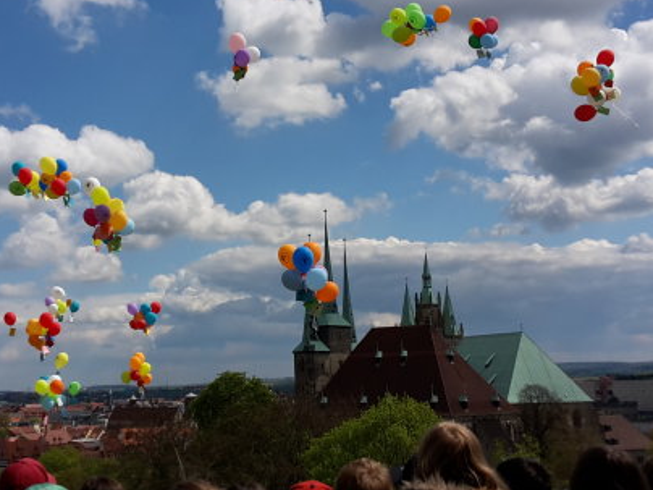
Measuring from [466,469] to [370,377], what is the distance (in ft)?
225

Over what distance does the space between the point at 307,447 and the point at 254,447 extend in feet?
11.6

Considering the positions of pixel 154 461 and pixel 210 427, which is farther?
pixel 210 427

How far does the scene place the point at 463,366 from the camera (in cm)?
7274

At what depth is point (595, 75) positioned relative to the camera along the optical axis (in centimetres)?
1613

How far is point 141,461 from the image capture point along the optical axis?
46.2 meters

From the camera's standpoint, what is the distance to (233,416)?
5501cm

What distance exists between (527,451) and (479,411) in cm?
978

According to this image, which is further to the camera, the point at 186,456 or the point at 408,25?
the point at 186,456

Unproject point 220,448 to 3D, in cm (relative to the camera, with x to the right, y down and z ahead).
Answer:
(-515, 991, 4579)

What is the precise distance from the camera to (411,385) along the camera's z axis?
70.3 meters

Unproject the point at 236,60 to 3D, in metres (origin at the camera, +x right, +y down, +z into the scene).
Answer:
(-1.85, -3.81, 19.34)

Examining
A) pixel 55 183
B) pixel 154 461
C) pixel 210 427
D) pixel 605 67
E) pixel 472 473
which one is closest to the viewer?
pixel 472 473

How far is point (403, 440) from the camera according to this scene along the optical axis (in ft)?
147

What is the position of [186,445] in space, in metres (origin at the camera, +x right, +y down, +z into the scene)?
(-7.07, 10.13, 47.48)

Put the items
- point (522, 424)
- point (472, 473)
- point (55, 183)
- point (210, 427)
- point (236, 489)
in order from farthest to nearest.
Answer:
point (522, 424), point (210, 427), point (55, 183), point (236, 489), point (472, 473)

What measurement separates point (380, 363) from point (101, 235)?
174 ft

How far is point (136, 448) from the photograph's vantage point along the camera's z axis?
4861cm

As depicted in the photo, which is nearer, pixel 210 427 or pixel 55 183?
pixel 55 183

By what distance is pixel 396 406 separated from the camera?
1884 inches

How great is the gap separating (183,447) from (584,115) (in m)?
34.9

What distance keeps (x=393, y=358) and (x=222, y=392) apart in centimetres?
1372

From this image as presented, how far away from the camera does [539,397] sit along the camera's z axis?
242 feet
